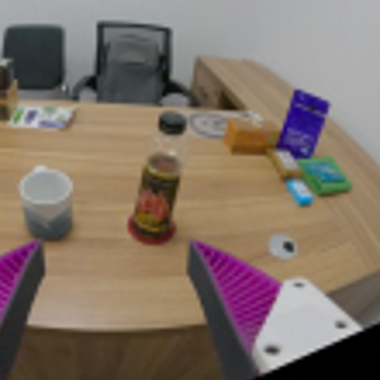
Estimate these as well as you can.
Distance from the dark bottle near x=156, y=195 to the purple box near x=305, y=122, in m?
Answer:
~0.592 meters
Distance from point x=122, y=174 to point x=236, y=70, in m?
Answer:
~1.139 meters
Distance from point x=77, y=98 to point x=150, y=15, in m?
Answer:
~0.843 meters
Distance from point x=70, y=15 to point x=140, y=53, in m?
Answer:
~0.637 meters
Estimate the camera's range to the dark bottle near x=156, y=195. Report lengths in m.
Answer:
~0.474 meters
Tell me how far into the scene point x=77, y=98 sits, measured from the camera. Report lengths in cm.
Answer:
~133.0 centimeters
